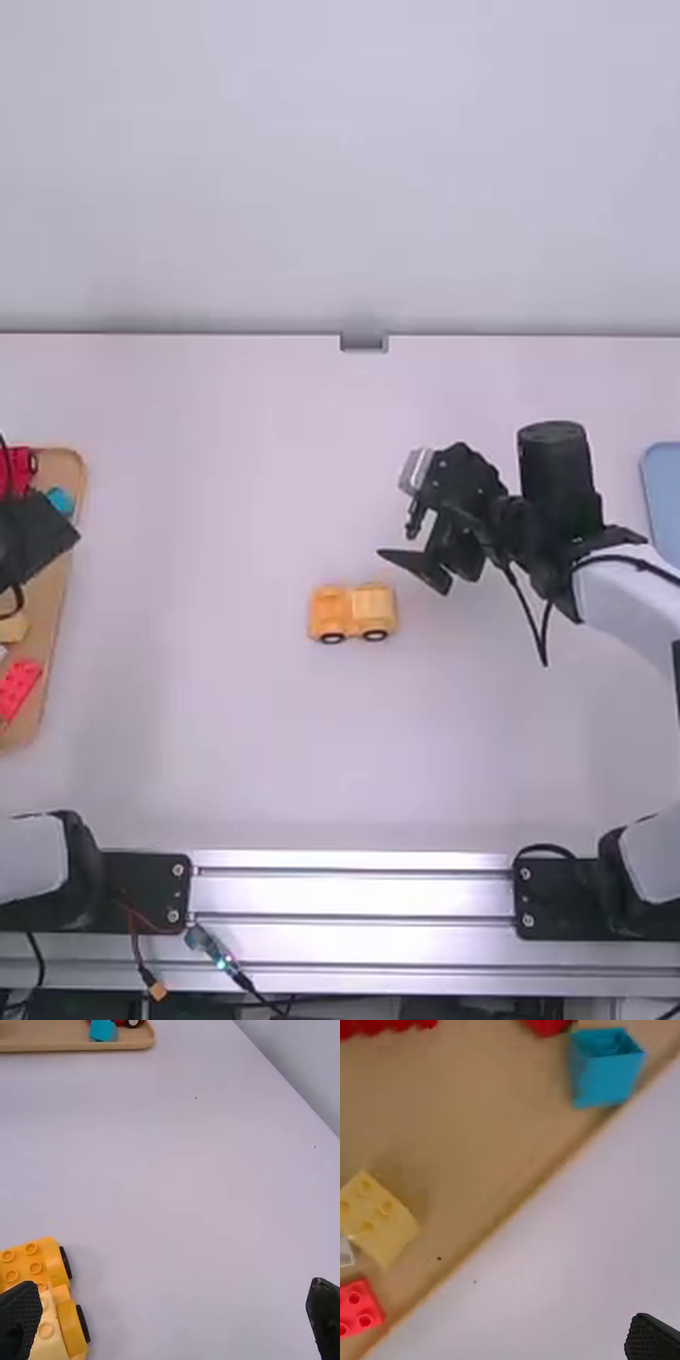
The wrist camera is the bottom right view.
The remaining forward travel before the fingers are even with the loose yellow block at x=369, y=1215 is 90 millimetres.
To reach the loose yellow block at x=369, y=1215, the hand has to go left.
